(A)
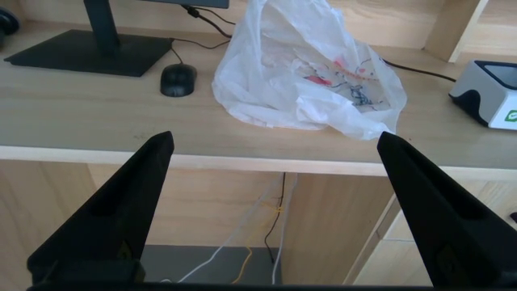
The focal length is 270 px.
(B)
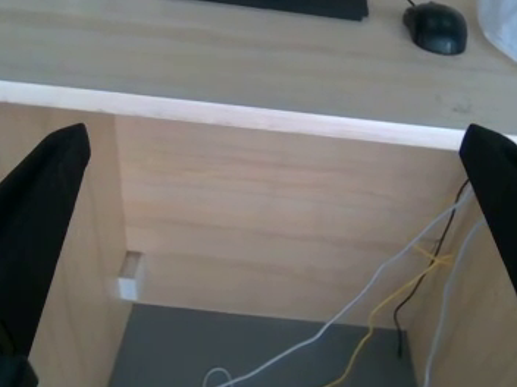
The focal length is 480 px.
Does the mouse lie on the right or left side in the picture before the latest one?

Left

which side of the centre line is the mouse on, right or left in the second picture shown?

Right

